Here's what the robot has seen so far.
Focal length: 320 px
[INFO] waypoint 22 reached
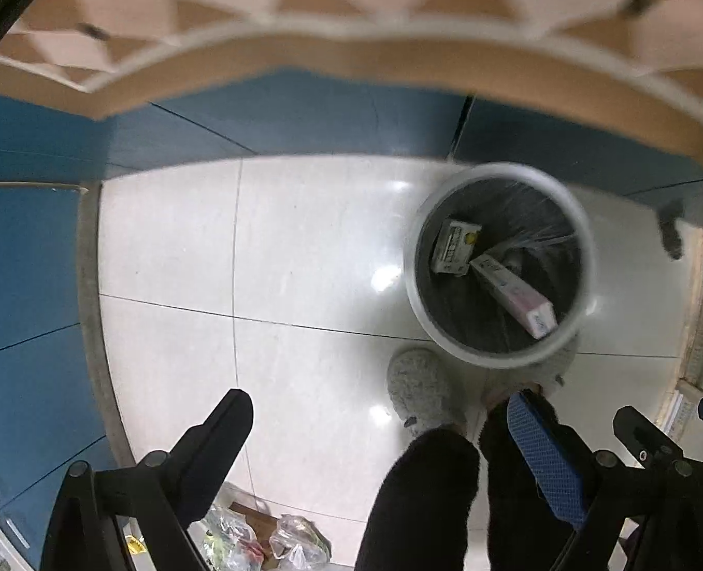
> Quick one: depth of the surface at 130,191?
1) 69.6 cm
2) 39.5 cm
1
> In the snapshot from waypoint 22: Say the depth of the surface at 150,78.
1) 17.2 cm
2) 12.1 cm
1
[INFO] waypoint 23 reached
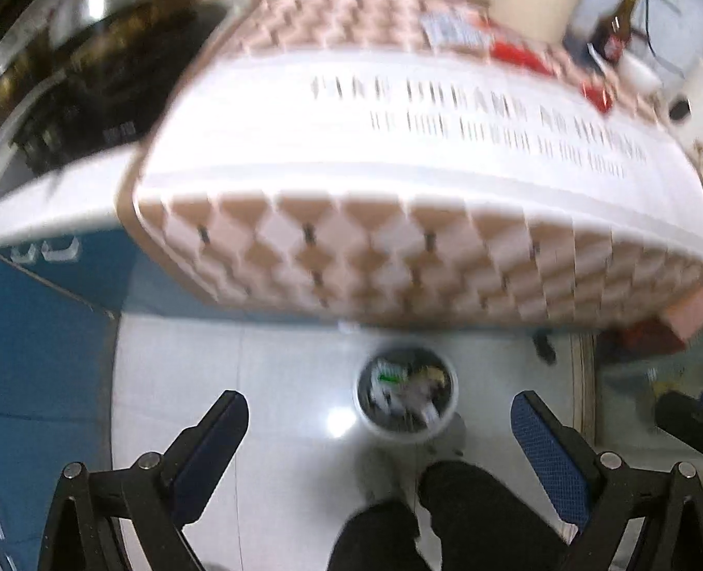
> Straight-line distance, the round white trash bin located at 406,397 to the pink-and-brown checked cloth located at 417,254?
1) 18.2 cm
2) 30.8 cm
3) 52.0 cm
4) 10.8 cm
3
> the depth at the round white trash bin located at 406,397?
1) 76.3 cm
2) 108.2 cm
1
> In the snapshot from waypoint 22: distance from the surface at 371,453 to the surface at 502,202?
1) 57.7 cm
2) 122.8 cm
1
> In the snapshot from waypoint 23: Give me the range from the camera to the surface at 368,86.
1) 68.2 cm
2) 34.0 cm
2
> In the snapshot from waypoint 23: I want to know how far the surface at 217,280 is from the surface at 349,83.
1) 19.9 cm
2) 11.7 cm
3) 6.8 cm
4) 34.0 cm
4
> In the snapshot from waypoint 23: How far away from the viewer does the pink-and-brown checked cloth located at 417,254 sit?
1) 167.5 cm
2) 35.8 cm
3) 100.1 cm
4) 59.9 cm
2
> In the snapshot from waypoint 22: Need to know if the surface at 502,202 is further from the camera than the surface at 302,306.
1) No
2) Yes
1
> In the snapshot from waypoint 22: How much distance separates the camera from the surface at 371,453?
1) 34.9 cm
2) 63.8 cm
2
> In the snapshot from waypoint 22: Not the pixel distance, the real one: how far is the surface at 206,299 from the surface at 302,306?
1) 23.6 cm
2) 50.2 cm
1
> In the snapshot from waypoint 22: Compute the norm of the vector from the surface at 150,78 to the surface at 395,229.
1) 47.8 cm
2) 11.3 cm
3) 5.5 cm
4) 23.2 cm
1
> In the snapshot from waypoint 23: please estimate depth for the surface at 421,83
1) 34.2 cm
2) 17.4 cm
1
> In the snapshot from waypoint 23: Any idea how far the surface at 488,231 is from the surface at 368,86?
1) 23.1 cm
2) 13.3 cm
1
